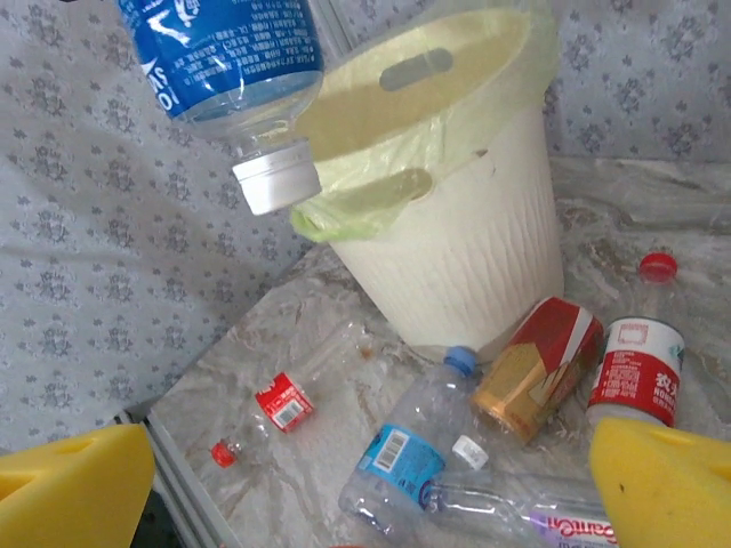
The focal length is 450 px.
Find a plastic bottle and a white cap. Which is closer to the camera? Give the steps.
Plastic bottle: pixel (382, 493), depth ≈ 38.0 cm
White cap: pixel (278, 179), depth ≈ 16.7 cm
Compare the depths: 16.7 < 38.0
Closer to the camera: white cap
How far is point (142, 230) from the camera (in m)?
0.703
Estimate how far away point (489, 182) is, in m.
0.350
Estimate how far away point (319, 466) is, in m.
0.504
